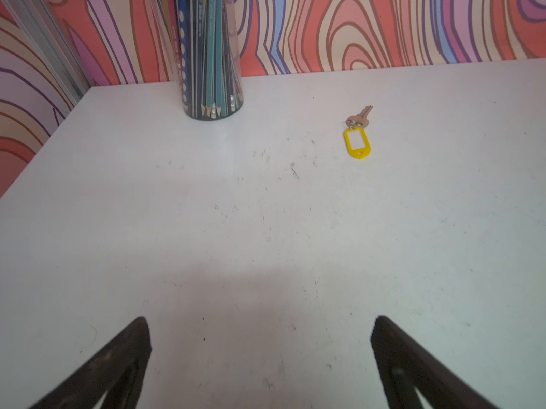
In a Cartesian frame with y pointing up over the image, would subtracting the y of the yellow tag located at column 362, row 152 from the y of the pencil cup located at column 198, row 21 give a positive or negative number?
positive
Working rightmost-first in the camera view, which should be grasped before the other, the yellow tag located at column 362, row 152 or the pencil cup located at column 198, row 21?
the yellow tag
